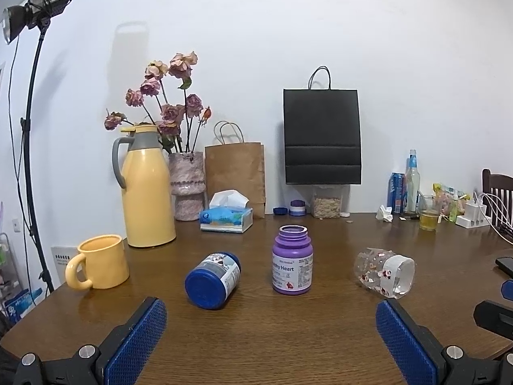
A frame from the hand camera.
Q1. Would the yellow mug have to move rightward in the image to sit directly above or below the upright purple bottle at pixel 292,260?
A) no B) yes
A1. B)

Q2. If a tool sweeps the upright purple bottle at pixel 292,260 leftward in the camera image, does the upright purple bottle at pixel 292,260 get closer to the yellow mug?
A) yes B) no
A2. A)

